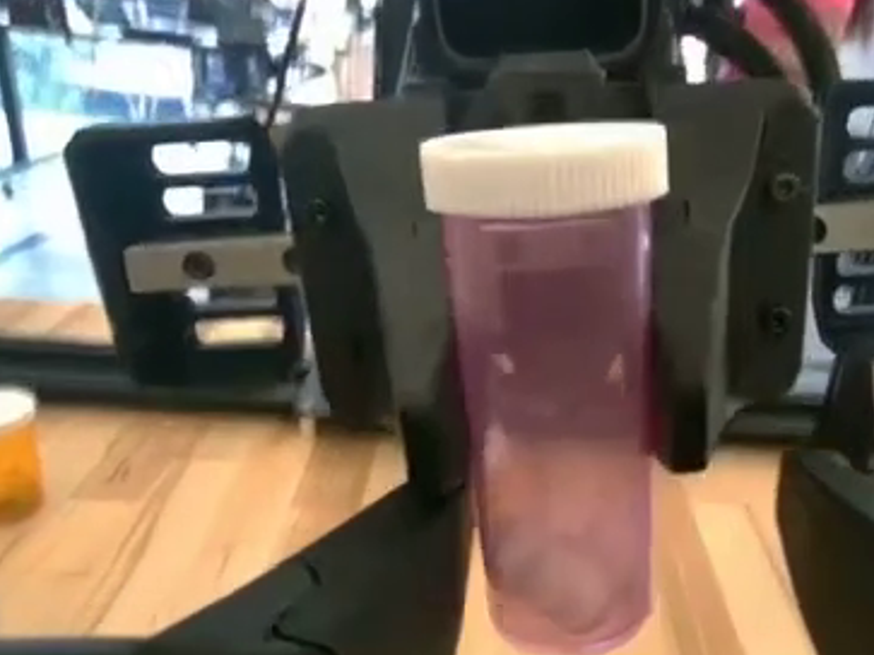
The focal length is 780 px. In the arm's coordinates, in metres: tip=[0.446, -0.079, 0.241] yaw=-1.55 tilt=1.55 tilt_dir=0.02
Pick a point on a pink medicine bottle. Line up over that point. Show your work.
Pink medicine bottle: pixel (545, 189)
Going straight down, the gripper lands at: (622, 487)
Gap right in the picture ≈ -0.015 m
Gap up in the picture ≈ -0.018 m, after correcting for the viewing angle (in raw pixels, the point is above the landing spot)
Picture right, in the arm's axes = (cos(yaw), sin(yaw)) = (cos(-1.55), sin(-1.55)) = (0.021, -1.000)
Picture up, in the arm's axes = (-sin(yaw), cos(yaw)) = (1.000, 0.021)
Move = gap right · picture right + gap up · picture up = -0.015 · (0.021, -1.000) + (-0.018) · (1.000, 0.021) = (-0.018, 0.015) m
Target = tip + move = (0.446, -0.079) + (-0.018, 0.015) = (0.428, -0.064) m
Distance to move = √((-0.018)² + 0.015²) = 0.023 m
Lined up to begin with (within 0.02 m)? 0.023 ≥ 0.02, so no
